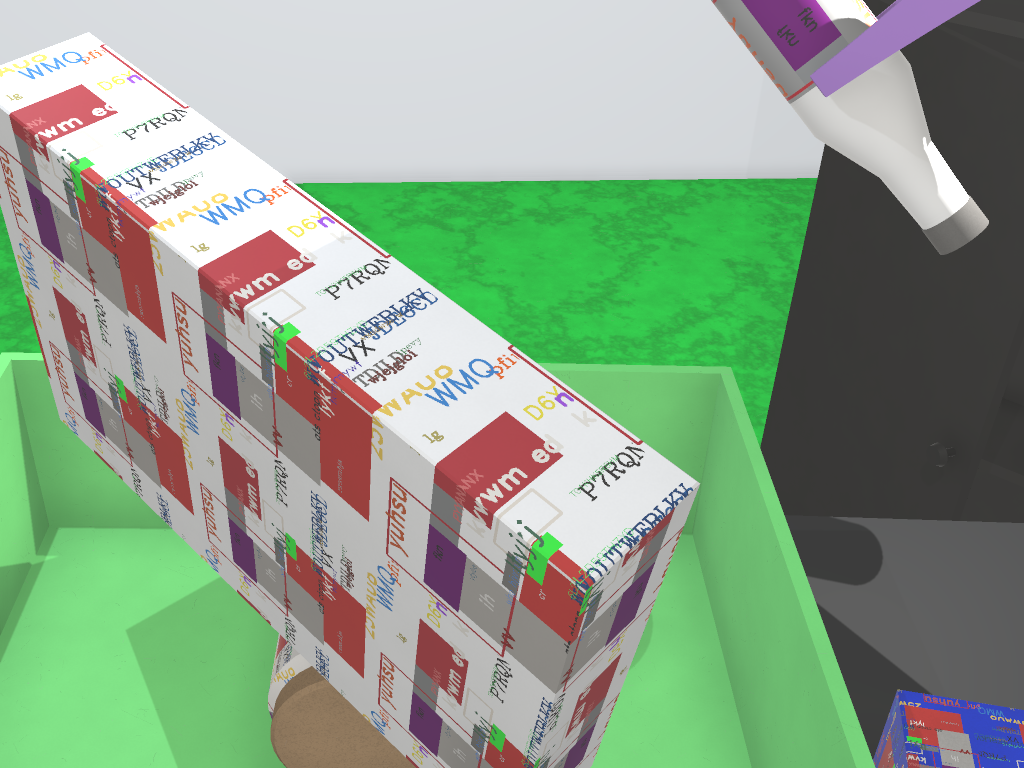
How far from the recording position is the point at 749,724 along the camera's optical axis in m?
0.566

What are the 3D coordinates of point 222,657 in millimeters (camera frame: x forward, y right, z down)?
(603, -152, 144)

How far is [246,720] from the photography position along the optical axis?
57.0 cm

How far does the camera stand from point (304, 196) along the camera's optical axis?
39.5 cm

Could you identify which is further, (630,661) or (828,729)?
(828,729)

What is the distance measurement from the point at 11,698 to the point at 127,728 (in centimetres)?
6.4

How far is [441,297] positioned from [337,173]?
2.584m

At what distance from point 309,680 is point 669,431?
10.37 inches

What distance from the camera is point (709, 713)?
1.928ft

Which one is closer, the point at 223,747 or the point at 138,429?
the point at 138,429

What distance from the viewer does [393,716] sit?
45.1 centimetres

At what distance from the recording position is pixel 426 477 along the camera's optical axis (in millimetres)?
331

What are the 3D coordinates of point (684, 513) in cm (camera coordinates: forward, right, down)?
(33.7, 5.1, 3.8)

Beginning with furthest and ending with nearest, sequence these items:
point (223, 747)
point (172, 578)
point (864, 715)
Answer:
point (172, 578) > point (864, 715) > point (223, 747)

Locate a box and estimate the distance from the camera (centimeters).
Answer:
[331, 425], 35.6 centimeters

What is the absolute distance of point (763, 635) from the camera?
1.788ft

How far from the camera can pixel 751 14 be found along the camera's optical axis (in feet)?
1.947

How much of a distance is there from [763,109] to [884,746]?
258.2 cm
